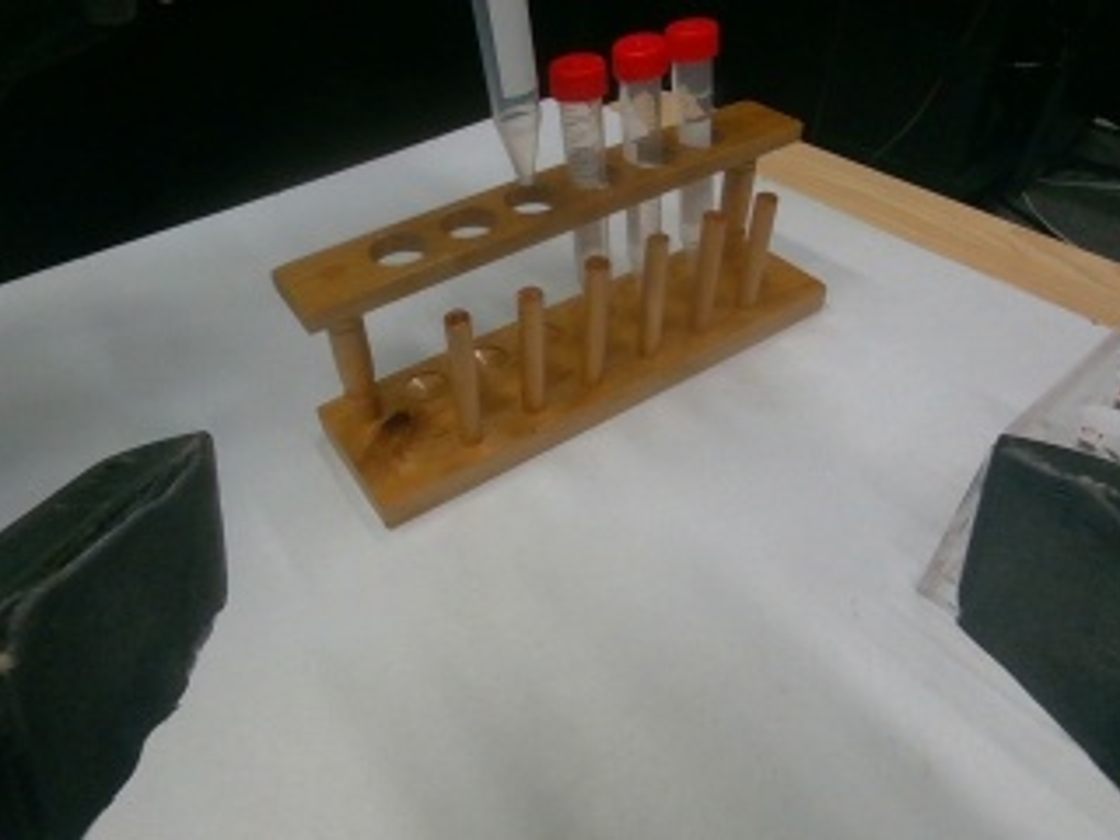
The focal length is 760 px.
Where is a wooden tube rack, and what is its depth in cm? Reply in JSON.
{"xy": [439, 425], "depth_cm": 31.4}
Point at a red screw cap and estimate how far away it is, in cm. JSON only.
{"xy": [691, 36], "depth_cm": 29.7}
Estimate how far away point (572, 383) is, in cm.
32.7
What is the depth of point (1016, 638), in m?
0.079
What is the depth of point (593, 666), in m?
0.248
